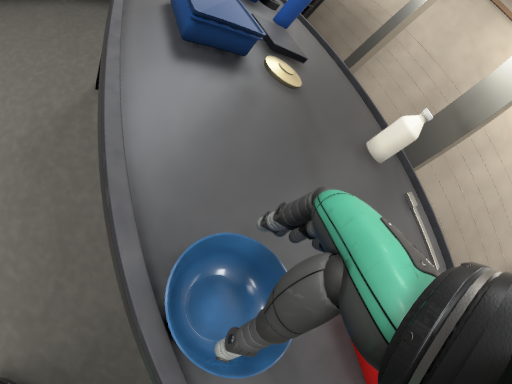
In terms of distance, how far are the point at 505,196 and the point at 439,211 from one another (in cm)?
93.5

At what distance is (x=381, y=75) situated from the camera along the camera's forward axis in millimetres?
2988

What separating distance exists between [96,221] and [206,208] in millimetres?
910

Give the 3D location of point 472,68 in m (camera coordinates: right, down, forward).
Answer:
(2.678, -1.528, 1.969)

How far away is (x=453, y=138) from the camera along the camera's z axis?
2.859 feet

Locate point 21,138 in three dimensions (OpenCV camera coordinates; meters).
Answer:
(-1.143, -0.261, 0.808)

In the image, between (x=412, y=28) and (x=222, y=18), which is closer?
(x=222, y=18)

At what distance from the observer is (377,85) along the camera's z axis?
3.064 m

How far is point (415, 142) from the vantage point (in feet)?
3.360

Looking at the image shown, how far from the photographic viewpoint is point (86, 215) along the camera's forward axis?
35.35 inches

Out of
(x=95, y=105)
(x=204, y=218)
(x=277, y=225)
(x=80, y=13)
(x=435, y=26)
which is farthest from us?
(x=435, y=26)

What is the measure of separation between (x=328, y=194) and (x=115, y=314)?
1.011 meters

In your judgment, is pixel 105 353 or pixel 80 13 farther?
pixel 80 13

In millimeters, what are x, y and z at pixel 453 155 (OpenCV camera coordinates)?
(2440, -451, 2373)

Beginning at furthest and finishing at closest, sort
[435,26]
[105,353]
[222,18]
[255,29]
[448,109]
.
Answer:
[435,26] > [448,109] > [105,353] > [255,29] > [222,18]

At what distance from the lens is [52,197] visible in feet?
2.716

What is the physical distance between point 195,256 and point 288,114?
0.360 metres

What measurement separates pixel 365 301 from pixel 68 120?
1.444 m

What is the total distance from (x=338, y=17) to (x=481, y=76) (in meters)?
2.496

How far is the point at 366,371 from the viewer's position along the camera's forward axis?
270mm

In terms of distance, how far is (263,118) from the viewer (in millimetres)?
418

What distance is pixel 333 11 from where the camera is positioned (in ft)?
11.049
